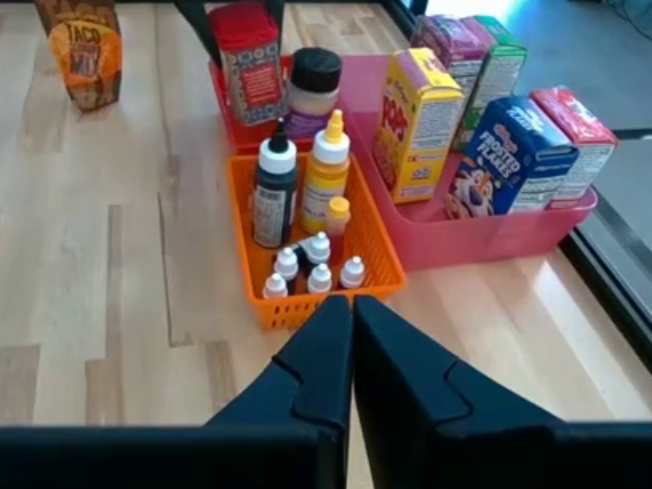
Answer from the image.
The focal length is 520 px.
> Can I get the width of the blue carton?
around 8.1cm
> Distance of the pink tray seen at (437, 242) from the lens?
around 42.2cm
